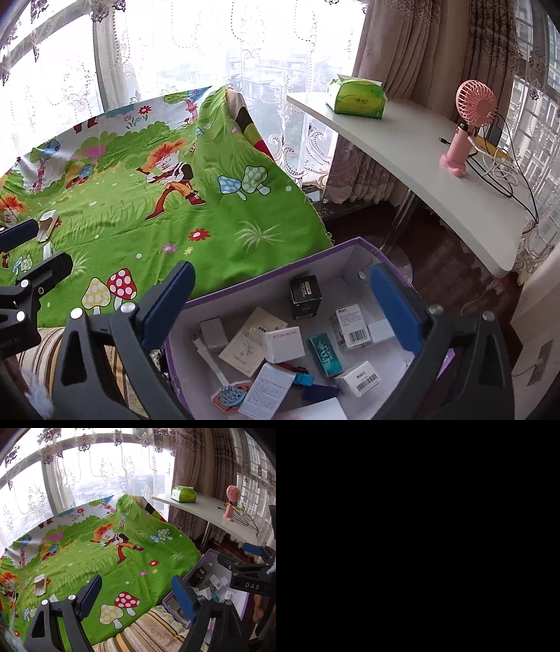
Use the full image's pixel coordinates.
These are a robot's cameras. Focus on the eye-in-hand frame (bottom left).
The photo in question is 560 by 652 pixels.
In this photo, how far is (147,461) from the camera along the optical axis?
0.535 meters

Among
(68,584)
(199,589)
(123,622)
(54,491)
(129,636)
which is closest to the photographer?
(129,636)

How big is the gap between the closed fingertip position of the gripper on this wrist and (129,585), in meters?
0.167

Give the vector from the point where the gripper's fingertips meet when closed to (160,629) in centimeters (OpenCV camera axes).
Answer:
(4.3, 11.0, 1.3)

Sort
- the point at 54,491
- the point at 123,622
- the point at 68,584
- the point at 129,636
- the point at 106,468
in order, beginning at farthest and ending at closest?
the point at 106,468 → the point at 54,491 → the point at 68,584 → the point at 123,622 → the point at 129,636

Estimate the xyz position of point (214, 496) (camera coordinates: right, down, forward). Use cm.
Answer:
(97.7, -63.5, 95.8)

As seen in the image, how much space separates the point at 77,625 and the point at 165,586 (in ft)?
0.807

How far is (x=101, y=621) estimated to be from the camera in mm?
201

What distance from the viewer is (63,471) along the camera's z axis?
0.382m

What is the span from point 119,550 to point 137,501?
23.5 centimetres

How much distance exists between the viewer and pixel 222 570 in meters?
0.333

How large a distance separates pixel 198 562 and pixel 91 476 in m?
0.696

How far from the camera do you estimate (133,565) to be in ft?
1.098

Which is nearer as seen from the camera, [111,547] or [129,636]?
[129,636]

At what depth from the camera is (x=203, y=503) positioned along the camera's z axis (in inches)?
21.52

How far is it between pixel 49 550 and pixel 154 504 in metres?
0.735

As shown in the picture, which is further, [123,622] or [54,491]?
[54,491]

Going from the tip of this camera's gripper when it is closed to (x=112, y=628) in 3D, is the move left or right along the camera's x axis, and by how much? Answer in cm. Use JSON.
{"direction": "left", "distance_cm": 5.4}

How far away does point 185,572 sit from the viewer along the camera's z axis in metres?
0.292

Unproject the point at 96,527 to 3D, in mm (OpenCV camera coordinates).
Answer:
(-200, -96, 503)

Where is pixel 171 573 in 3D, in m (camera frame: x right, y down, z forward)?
(0.101, 0.077, 0.292)

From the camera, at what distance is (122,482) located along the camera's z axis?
0.617m

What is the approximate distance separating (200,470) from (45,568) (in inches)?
54.58

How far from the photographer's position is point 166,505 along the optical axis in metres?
0.946

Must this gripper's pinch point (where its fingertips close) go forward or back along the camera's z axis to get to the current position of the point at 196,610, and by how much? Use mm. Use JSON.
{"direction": "back", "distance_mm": 71}

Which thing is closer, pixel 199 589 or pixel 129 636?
pixel 129 636

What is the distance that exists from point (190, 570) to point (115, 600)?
0.238 m
